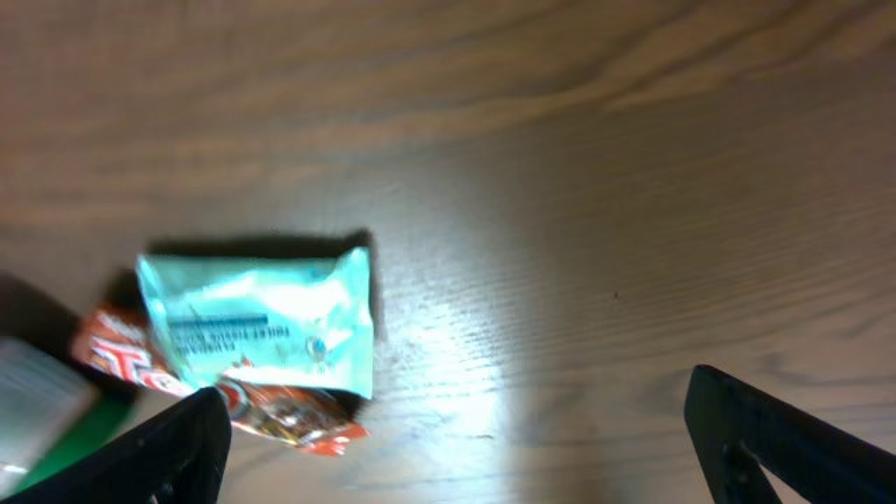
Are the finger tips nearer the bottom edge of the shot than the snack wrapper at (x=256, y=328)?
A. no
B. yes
B
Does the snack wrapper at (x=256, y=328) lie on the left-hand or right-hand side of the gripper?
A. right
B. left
B
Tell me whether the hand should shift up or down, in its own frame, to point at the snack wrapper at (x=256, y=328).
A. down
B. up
A
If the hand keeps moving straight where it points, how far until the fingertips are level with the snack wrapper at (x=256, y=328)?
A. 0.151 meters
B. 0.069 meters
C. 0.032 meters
A
